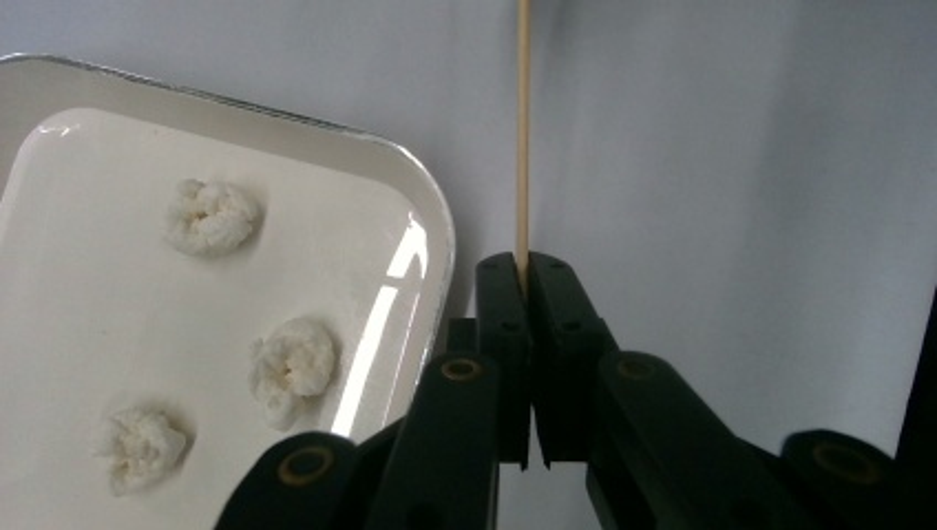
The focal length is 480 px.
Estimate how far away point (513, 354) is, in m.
0.075
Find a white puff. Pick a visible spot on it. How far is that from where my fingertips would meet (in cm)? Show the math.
Where the fingertips would meet: at (509, 297), depth: about 11.4 cm
White puff: at (295, 358), depth: about 12.6 cm
Ahead = object depth - fingertip depth = 12.6 - 11.4 = 1.2 cm
Right of the fingertips: about -5.5 cm
Down from the fingertips: about 1.7 cm
Distance = sqrt(ahead^2 + right^2 + down^2) = sqrt(1.2^2 + (-5.5)^2 + 1.7^2) = 5.9 cm
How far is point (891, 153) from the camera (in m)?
0.129
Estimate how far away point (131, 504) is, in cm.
13.8
